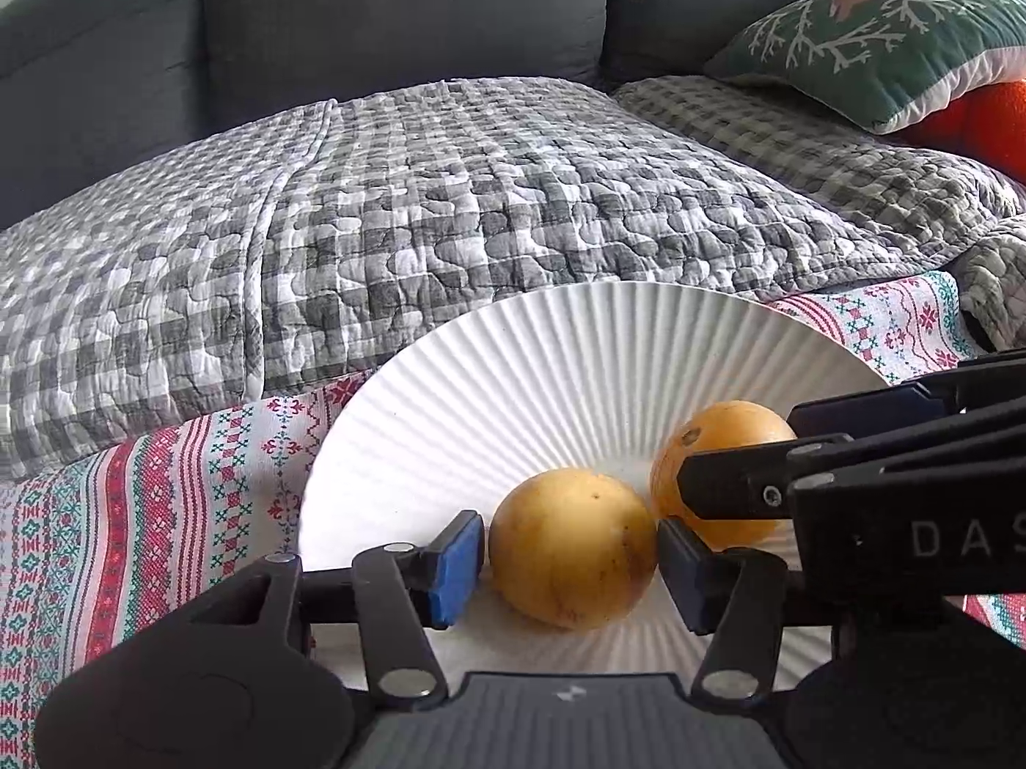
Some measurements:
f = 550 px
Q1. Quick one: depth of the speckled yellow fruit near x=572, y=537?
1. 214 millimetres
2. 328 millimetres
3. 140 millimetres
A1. 3

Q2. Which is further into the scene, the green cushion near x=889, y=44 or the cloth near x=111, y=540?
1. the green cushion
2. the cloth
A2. 1

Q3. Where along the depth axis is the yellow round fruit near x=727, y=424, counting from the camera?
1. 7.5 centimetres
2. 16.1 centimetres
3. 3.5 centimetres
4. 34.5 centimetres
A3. 2

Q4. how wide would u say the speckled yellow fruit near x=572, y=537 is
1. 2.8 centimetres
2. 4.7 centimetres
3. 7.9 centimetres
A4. 2

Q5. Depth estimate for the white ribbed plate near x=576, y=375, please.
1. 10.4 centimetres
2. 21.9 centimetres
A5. 2

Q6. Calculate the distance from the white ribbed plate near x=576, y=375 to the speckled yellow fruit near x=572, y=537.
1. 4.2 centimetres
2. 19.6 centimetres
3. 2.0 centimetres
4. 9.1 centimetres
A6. 4

